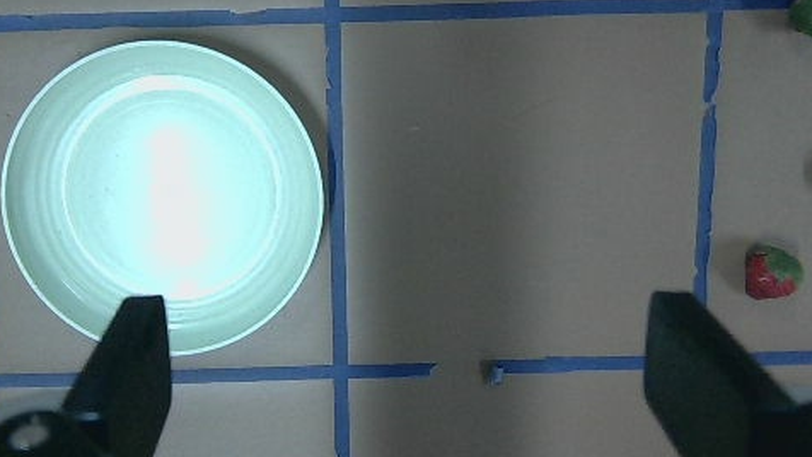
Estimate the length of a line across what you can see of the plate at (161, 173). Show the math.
Physical span ≈ 19.9 cm
Edges: (3, 164), (322, 226)
Apparent span = √((322 − 3)² + (226 − 164)²) = 325 px
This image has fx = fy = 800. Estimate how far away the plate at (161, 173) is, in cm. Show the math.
Depth = focal length × physical span ÷ apparent span = 800 × 19.9 ÷ 325 = 49.0 cm
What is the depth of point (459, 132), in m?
0.505
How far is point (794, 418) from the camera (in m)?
0.104
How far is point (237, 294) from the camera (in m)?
0.510
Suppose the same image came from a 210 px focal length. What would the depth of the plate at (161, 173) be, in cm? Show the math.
Depth = focal length × physical span ÷ apparent span = 210 × 19.9 ÷ 325 = 12.9 cm
